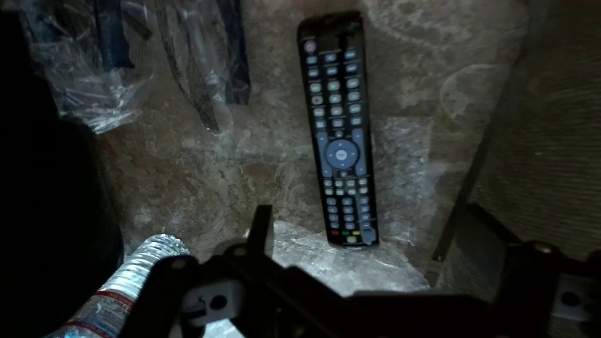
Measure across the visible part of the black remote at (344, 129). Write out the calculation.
Physical size ~ 4.3 cm
Endpoints: (311, 133), (369, 127)
Apparent size = sqrt((369 - 311)**2 + (133 - 127)**2) = 58 px
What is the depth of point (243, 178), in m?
0.349
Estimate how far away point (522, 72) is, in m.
0.212
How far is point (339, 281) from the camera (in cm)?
37.4
